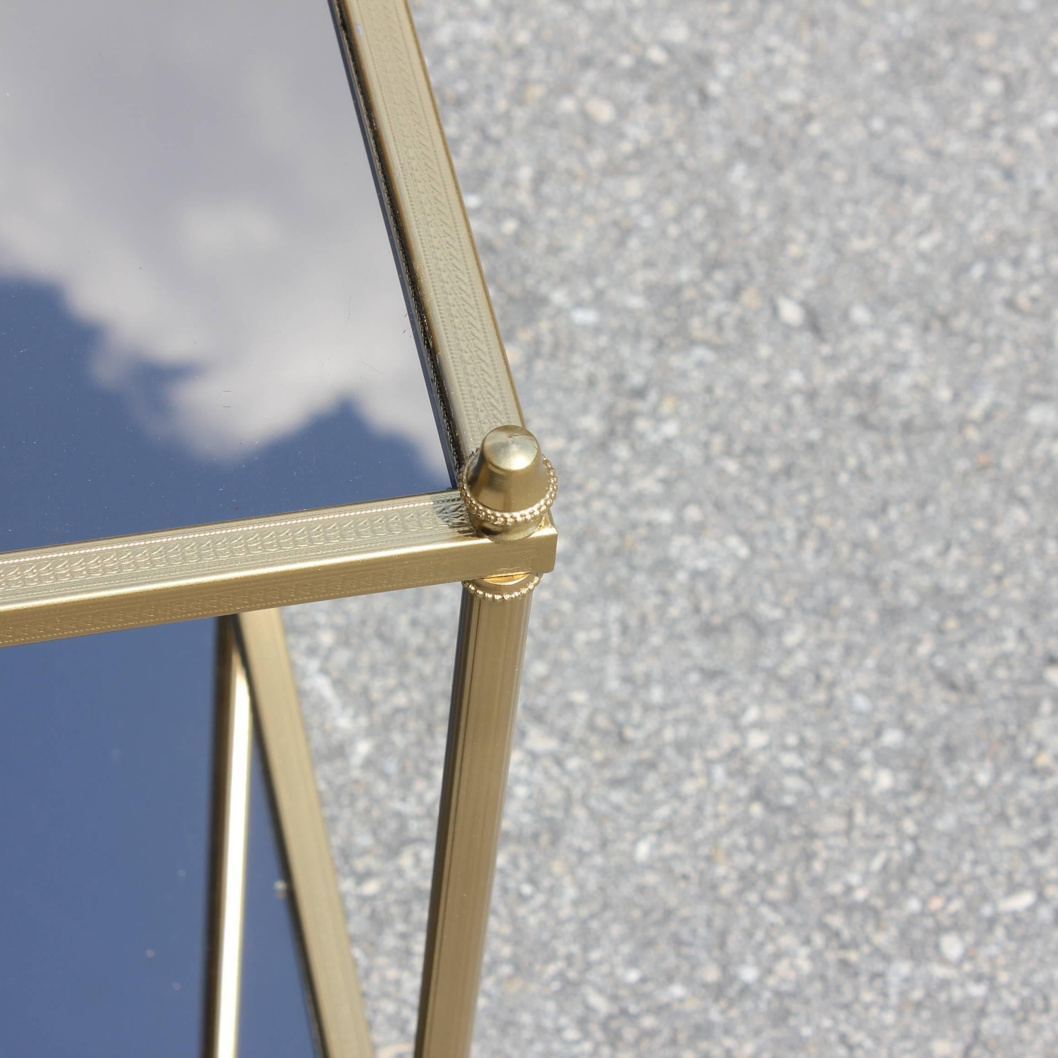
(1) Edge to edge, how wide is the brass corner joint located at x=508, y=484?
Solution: I'd estimate 2.2 cm.
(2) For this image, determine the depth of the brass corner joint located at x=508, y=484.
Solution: 48.0 cm from the camera.
